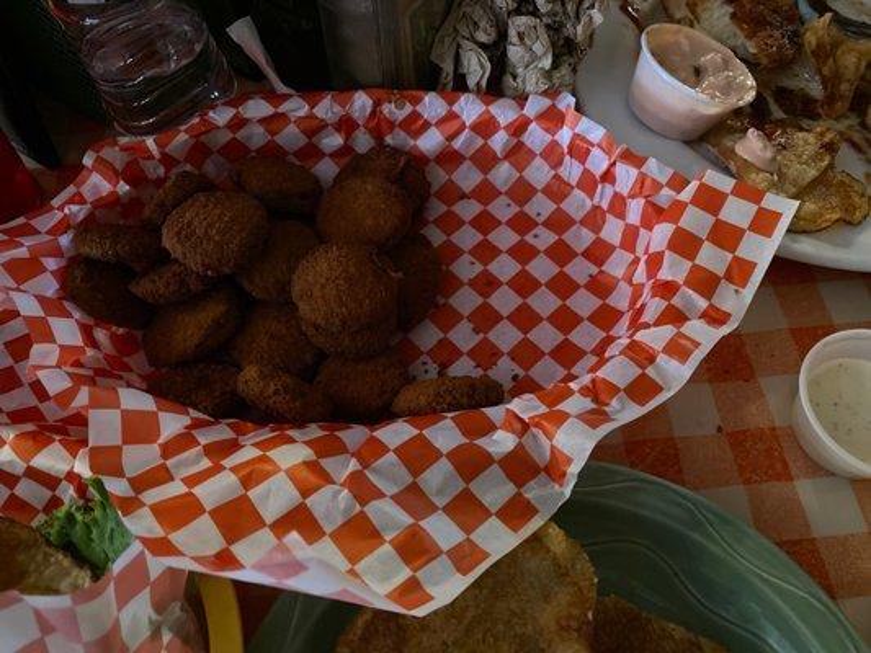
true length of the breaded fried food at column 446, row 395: 4.9 centimeters
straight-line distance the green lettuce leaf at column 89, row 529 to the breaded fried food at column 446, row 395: 15.8 centimeters
